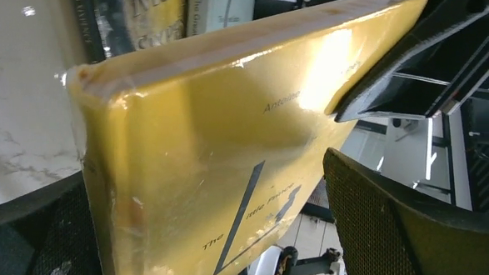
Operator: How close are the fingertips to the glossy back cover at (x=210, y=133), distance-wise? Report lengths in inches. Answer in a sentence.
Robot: The Euclidean distance from the gripper fingertips to the glossy back cover at (x=210, y=133) is 2.6 inches.
